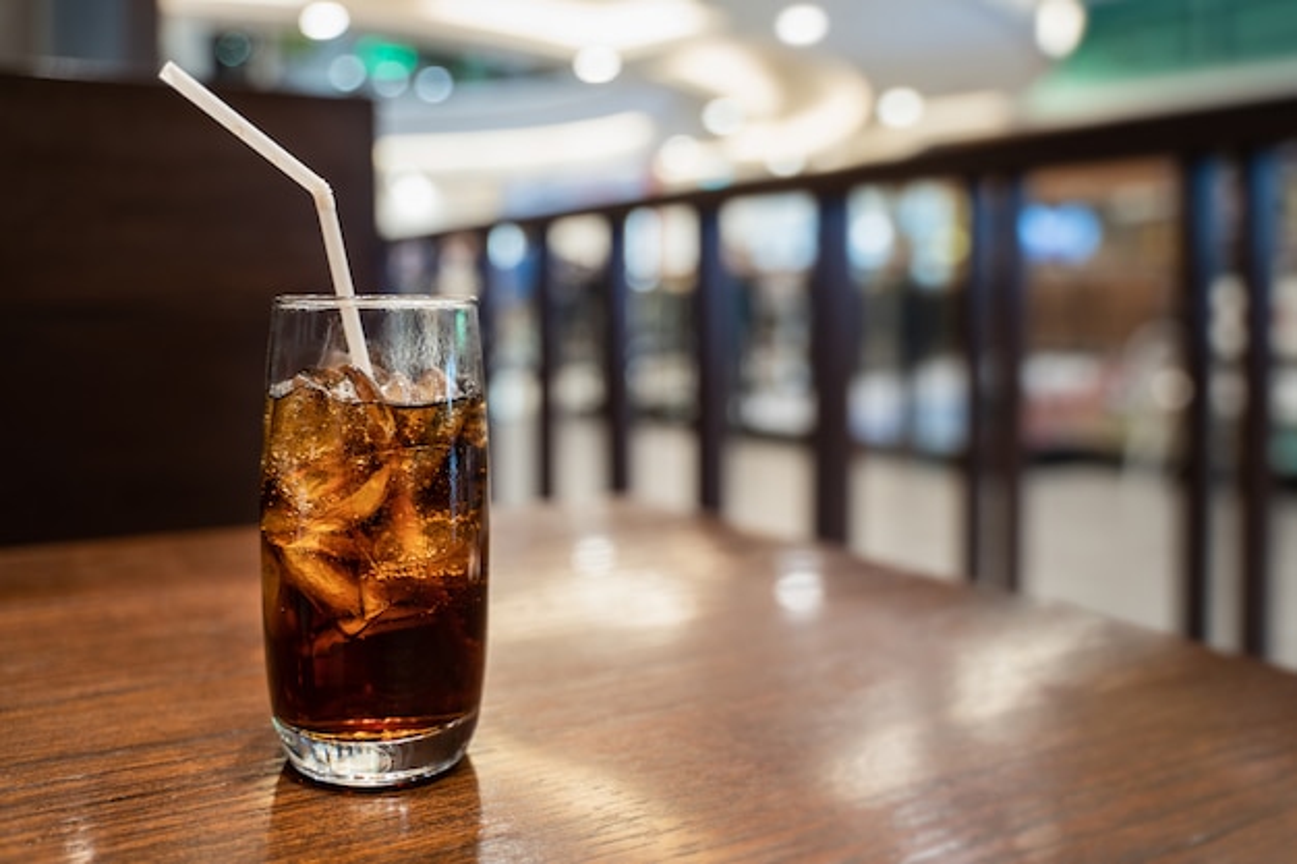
**What's the distance to the tall drinking glass at (373, 537) from the camera position? No need to be exact.**
Approximately 22 inches

**Kindly provide the distance between the white drinking straw at (303, 179) and the tall drinking glass at (373, 537). No need to be exact.**
Approximately 4 inches

**Along the viewing direction, how far away is the glass rim at (373, 301)? No need to be exact.**
Approximately 22 inches

**How far does the camera sit from the white drinking straw at (303, 179)? No need to be exact.**
Approximately 23 inches

**distance from camera to the point at (326, 311)? No need to be exact.**
Approximately 22 inches

**I want to know how far the point at (384, 724) is from the camera. No need to be exact.**
Approximately 22 inches

**Say the depth of the point at (336, 693). No need to be exact.**
Approximately 22 inches

**Is the separation between the point at (436, 452) and the camera under 50 inches?**
Yes

